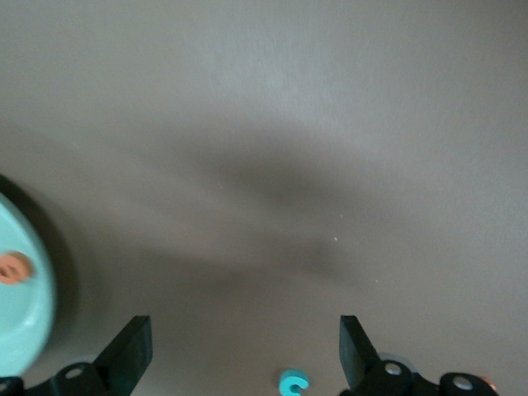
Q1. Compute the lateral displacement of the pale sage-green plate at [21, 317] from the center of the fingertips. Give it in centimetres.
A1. About 19.0 cm to the left.

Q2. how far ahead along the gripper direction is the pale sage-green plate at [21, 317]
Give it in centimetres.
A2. The pale sage-green plate at [21, 317]: 9.0 cm.

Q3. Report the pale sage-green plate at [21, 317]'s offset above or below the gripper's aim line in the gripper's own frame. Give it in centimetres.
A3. Move the gripper 4.0 cm down.

